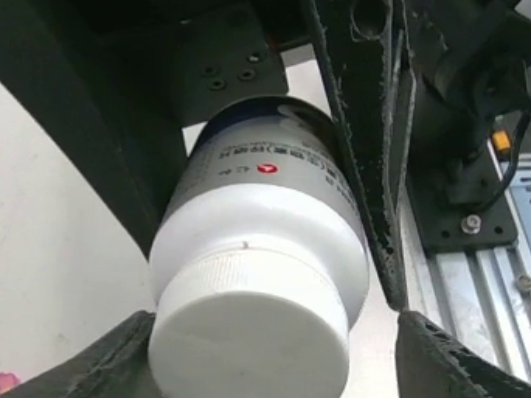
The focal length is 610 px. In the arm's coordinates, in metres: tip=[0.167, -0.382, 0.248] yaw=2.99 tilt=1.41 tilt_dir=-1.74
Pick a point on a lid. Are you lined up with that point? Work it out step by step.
Lid: pixel (249, 336)
Where the gripper would land if lowered vertically: (283, 327)
Gap right in the picture ≈ -0.007 m
Gap up in the picture ≈ -0.017 m
Picture right, in the arm's axes = (cos(yaw), sin(yaw)) = (cos(2.99), sin(2.99)) = (-0.989, 0.151)
Picture up, in the arm's axes = (-sin(yaw), cos(yaw)) = (-0.151, -0.989)
Move = gap right × picture right + gap up × picture up = -0.007 × (-0.989, 0.151) + (-0.017) × (-0.151, -0.989) = (0.009, 0.016) m
Goal = tip + move = (0.167, -0.382) + (0.009, 0.016) = (0.176, -0.366) m
Length of the move = √(0.009² + 0.016²) = 0.018 m
Lined up (within 0.02 m)? 0.018 < 0.02, so yes
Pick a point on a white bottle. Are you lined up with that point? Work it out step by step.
White bottle: pixel (260, 261)
Where the gripper would land if lowered vertically: (283, 327)
Gap right in the picture ≈ -0.006 m
Gap up in the picture ≈ -0.004 m
Picture right, in the arm's axes = (cos(yaw), sin(yaw)) = (cos(2.99), sin(2.99)) = (-0.989, 0.151)
Picture up, in the arm's axes = (-sin(yaw), cos(yaw)) = (-0.151, -0.989)
Move = gap right × picture right + gap up × picture up = -0.006 × (-0.989, 0.151) + (-0.004) × (-0.151, -0.989) = (0.007, 0.003) m
Goal = tip + move = (0.167, -0.382) + (0.007, 0.003) = (0.174, -0.379) m
Length of the move = √(0.007² + 0.003²) = 0.008 m
Lined up (within 0.02 m)? 0.008 < 0.02, so yes
